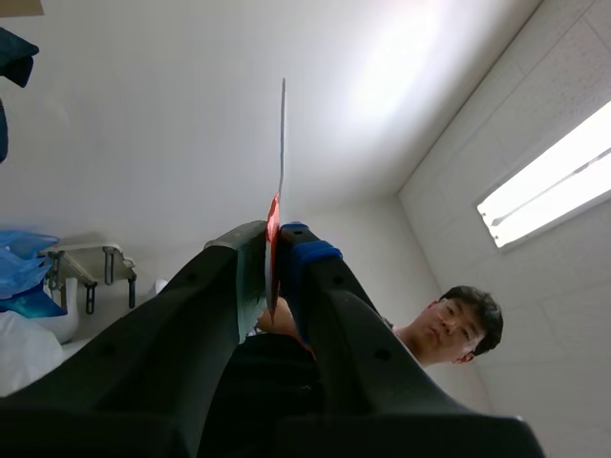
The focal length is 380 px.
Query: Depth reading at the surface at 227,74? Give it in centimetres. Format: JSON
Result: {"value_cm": 123}
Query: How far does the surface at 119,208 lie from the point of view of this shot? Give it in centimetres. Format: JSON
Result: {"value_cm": 174}
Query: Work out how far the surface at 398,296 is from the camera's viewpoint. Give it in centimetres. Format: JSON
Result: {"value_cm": 245}
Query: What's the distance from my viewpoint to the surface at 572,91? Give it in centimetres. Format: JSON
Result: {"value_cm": 129}
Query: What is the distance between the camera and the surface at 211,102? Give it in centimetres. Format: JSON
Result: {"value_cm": 132}
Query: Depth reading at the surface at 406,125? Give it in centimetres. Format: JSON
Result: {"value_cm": 182}
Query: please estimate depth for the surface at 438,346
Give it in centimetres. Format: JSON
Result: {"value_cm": 82}
